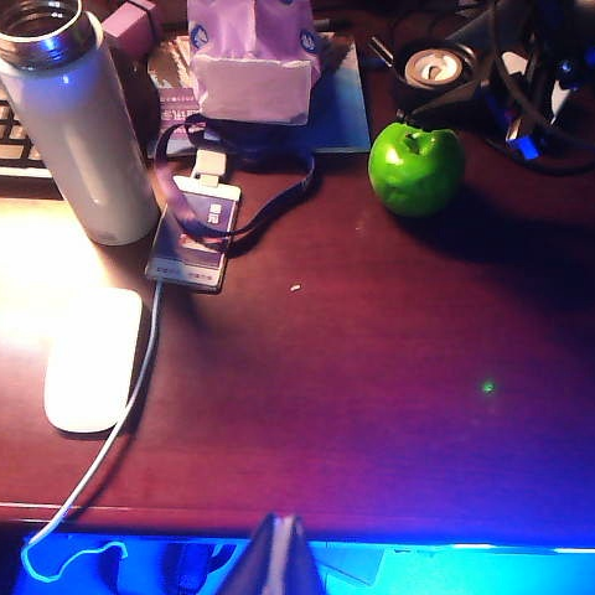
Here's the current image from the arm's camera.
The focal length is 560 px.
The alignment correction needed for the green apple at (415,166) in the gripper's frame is 2.7 inches right and 1.9 inches down.
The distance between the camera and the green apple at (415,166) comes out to 17.9 inches.
